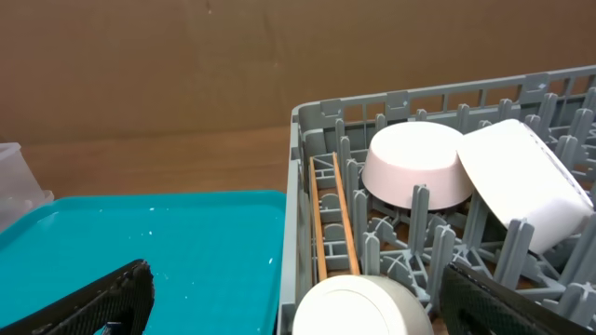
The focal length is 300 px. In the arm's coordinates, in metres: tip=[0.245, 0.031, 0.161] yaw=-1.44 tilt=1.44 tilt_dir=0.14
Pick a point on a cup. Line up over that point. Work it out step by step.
Cup: at (358, 307)
Spot straight below the gripper: below the picture
Error right in the picture ≈ 0.022 m
Error up in the picture ≈ 0.023 m
Picture right, in the arm's axes = (cos(yaw), sin(yaw)) = (cos(-1.44), sin(-1.44)) = (0.130, -0.991)
Picture up, in the arm's axes = (-sin(yaw), cos(yaw)) = (0.991, 0.130)
Move = error right × picture right + error up × picture up = 0.022 × (0.130, -0.991) + 0.023 × (0.991, 0.130) = (0.026, -0.019) m
New position = tip + move = (0.245, 0.031) + (0.026, -0.019) = (0.271, 0.012) m
Length of the move = √(0.026² + (-0.019)²) = 0.032 m
Already lined up (within 0.02 m)? 0.032 ≥ 0.02, so no
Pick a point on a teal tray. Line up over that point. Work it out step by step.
Teal tray: at (140, 243)
Spot straight below the gripper: below the picture
Error right in the picture ≈ -0.220 m
Error up in the picture ≈ 0.206 m
Picture right, in the arm's axes = (cos(yaw), sin(yaw)) = (cos(-1.44), sin(-1.44)) = (0.130, -0.991)
Picture up, in the arm's axes = (-sin(yaw), cos(yaw)) = (0.991, 0.130)
Move = error right × picture right + error up × picture up = -0.220 × (0.130, -0.991) + 0.206 × (0.991, 0.130) = (0.176, 0.245) m
New position = tip + move = (0.245, 0.031) + (0.176, 0.245) = (0.421, 0.276) m
Length of the move = √(0.176² + 0.245²) = 0.302 m
Already lined up (within 0.02 m)? 0.302 ≥ 0.02, so no
